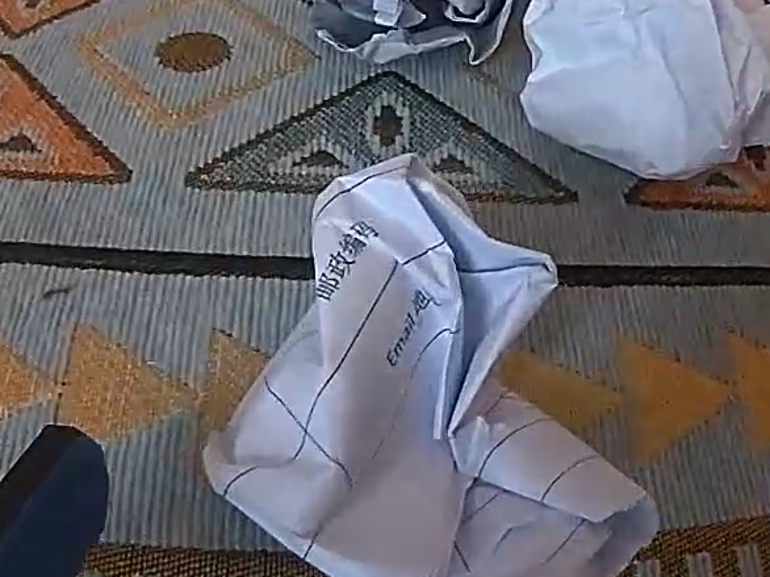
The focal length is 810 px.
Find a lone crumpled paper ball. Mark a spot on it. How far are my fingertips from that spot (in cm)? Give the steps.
Where the fingertips would meet: pixel (431, 413), depth ≈ 13.1 cm
Lone crumpled paper ball: pixel (423, 397), depth ≈ 12.2 cm
Ahead = object depth - fingertip depth = 12.2 - 13.1 = -0.9 cm
Right of the fingertips ≈ -0.1 cm
Down from the fingertips ≈ -0.5 cm
Total distance = sqrt(ahead^2 + right^2 + down^2) = sqrt((-0.9)^2 + (-0.1)^2 + (-0.5)^2) = 1.0 cm
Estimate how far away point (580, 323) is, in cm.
16.2
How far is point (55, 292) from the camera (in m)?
0.144
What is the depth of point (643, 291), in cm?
17.0
